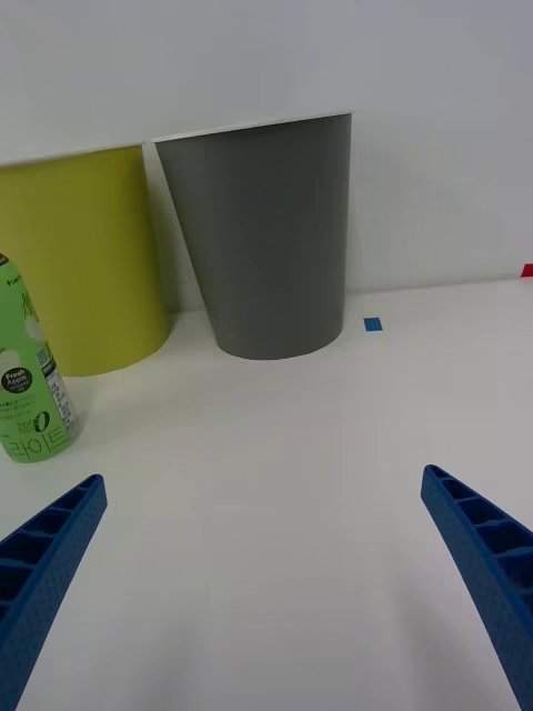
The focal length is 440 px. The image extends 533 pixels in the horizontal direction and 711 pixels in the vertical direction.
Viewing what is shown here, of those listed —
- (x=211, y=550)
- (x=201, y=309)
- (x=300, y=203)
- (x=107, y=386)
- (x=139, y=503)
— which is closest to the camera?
(x=211, y=550)

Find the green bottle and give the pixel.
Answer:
(28, 379)

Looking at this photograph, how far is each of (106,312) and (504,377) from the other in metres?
0.400

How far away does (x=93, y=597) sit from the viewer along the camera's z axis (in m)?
0.249

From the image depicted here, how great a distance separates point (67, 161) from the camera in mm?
381

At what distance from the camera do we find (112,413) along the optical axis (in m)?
0.420

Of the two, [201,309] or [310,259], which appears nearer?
[310,259]

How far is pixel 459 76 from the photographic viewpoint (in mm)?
486

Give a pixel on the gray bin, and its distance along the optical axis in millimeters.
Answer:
(271,240), 405 millimeters

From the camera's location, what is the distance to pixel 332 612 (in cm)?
22.5

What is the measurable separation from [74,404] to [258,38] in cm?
44.3

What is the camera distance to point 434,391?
38.7cm

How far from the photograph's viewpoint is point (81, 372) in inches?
19.44

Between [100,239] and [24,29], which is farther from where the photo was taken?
[24,29]

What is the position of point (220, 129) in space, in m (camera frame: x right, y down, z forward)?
(-0.036, -0.184, 0.352)

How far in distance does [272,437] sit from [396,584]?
153mm

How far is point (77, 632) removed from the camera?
232 millimetres

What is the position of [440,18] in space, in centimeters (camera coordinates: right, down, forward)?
(18.7, -36.0, 46.0)

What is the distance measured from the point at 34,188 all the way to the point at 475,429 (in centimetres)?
42.2
